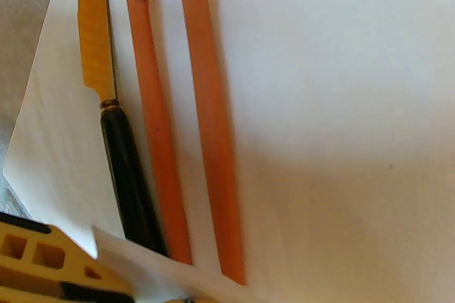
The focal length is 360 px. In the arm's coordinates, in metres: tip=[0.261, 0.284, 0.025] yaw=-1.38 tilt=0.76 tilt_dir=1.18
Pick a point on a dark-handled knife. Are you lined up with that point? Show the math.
Dark-handled knife: pixel (125, 163)
Spot straight below the gripper: (218, 280)
Gap right in the image ~ -0.038 m
Gap up in the image ~ 0.033 m
Image right, in the arm's axes = (cos(yaw), sin(yaw)) = (cos(-1.38), sin(-1.38)) = (0.190, -0.982)
Image up, in the arm's axes = (-sin(yaw), cos(yaw)) = (0.982, 0.190)
Move = gap right * image right + gap up * image up = -0.038 * (0.190, -0.982) + 0.033 * (0.982, 0.190) = (0.025, 0.044) m
Goal = tip + move = (0.261, 0.284) + (0.025, 0.044) = (0.286, 0.328) m
Distance to move = sqrt(0.025**2 + 0.044**2) = 0.051 m
Lined up (within 0.02 m)? 0.051 >= 0.02, so no
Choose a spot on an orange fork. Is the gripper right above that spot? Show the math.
Orange fork: pixel (150, 84)
Spot straight below the gripper: (218, 280)
Gap right in the image ~ -0.026 m
Gap up in the image ~ 0.060 m
Image right, in the arm's axes = (cos(yaw), sin(yaw)) = (cos(-1.38), sin(-1.38)) = (0.190, -0.982)
Image up, in the arm's axes = (-sin(yaw), cos(yaw)) = (0.982, 0.190)
Move = gap right * image right + gap up * image up = -0.026 * (0.190, -0.982) + 0.060 * (0.982, 0.190) = (0.054, 0.037) m
Goal = tip + move = (0.261, 0.284) + (0.054, 0.037) = (0.315, 0.321) m
Distance to move = sqrt(0.054**2 + 0.037**2) = 0.065 m
Lined up (within 0.02 m)? 0.065 >= 0.02, so no
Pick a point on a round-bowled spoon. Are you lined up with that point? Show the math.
Round-bowled spoon: pixel (202, 47)
Spot straight below the gripper: (218, 280)
Gap right in the image ~ -0.005 m
Gap up in the image ~ 0.069 m
Image right, in the arm's axes = (cos(yaw), sin(yaw)) = (cos(-1.38), sin(-1.38)) = (0.190, -0.982)
Image up, in the arm's axes = (-sin(yaw), cos(yaw)) = (0.982, 0.190)
Move = gap right * image right + gap up * image up = -0.005 * (0.190, -0.982) + 0.069 * (0.982, 0.190) = (0.067, 0.018) m
Goal = tip + move = (0.261, 0.284) + (0.067, 0.018) = (0.328, 0.302) m
Distance to move = sqrt(0.067**2 + 0.018**2) = 0.069 m
Lined up (within 0.02 m)? 0.069 >= 0.02, so no
